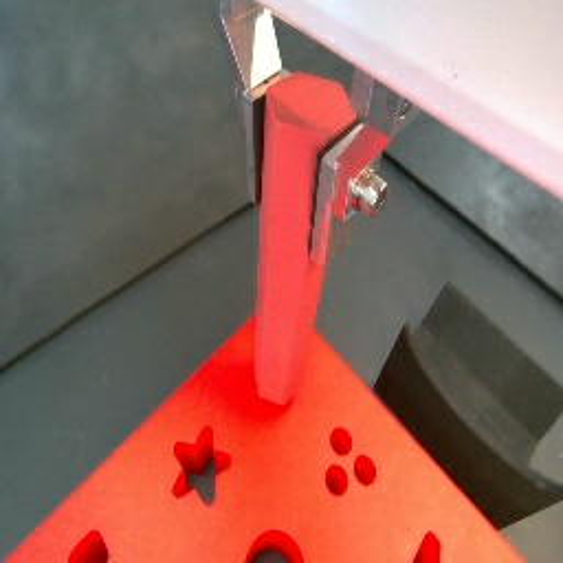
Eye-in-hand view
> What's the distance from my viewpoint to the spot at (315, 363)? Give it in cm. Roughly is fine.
The camera is 26 cm from the spot at (315, 363).
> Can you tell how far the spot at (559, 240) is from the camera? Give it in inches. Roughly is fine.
The spot at (559, 240) sits about 15 in away.
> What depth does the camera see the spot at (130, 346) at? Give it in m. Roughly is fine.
The depth is 0.31 m.
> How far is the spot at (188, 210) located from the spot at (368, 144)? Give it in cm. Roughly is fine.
Roughly 28 cm in a straight line.
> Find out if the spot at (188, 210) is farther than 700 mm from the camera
No.
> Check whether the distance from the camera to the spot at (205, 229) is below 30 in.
Yes.
